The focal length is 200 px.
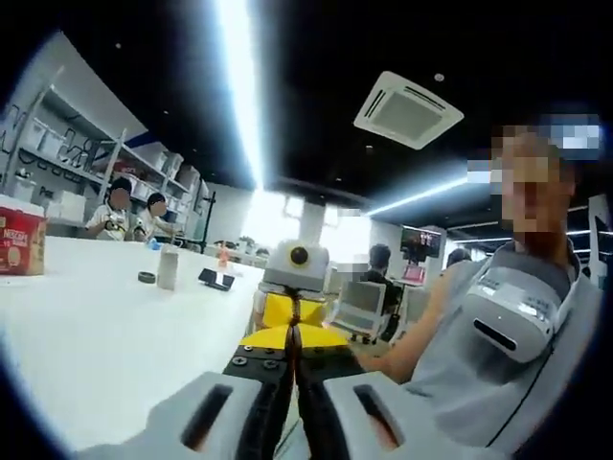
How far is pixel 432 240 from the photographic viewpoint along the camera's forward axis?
2417 millimetres

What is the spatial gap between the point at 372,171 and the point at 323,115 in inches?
64.16

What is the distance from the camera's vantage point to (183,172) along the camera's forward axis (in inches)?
161.69

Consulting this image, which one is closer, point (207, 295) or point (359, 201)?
point (207, 295)

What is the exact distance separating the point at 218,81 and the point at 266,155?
2006 mm

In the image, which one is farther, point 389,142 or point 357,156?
point 357,156

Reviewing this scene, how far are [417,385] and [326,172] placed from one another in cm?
409.2

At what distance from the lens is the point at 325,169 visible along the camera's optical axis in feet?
12.743

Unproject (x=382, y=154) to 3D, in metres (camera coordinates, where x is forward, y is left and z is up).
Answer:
(2.858, -1.307, 1.233)

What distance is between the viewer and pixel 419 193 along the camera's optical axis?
12.045 ft

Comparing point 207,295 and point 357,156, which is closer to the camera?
point 207,295

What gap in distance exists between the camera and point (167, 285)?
0.621 m

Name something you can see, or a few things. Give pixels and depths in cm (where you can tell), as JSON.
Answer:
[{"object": "grey shirt", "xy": [479, 374]}, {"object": "red Nescafe box", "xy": [19, 241]}, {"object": "white table", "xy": [86, 364]}, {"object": "pale cup", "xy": [169, 267], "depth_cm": 62.9}]

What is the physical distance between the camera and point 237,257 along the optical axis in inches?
129.77

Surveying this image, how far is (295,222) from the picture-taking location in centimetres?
529.3

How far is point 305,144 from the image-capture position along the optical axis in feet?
10.188

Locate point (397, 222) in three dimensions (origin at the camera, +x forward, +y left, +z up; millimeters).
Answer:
(5527, -2904, 287)

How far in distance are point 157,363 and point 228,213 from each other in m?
5.242
